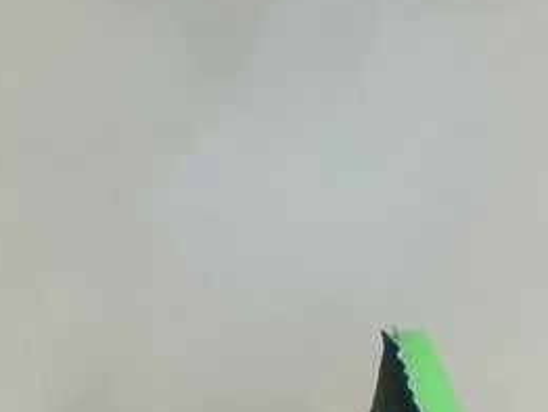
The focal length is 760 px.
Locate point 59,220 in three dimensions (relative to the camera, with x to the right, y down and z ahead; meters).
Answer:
(-0.104, 0.008, 0.359)

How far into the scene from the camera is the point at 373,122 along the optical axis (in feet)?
1.192

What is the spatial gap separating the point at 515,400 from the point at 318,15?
0.211 meters

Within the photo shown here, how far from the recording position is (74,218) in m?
0.359

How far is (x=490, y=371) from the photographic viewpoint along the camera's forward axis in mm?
350

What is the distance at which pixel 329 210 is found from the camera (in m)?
0.359

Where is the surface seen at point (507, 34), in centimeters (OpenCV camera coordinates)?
(12.0, -8.5, 36.8)

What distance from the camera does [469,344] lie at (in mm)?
351

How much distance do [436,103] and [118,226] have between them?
0.165 meters

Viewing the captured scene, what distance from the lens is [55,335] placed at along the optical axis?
1.157ft

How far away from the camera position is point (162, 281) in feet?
1.165

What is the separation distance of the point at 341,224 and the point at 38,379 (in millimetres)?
164

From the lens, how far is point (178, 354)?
35.1 cm

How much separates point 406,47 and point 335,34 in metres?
0.036

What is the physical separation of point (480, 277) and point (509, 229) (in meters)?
0.027

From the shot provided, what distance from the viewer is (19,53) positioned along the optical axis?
368 mm

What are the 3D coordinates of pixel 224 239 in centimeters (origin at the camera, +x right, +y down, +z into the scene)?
(-2.3, 1.6, 35.8)

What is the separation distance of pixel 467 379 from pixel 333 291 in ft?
0.255
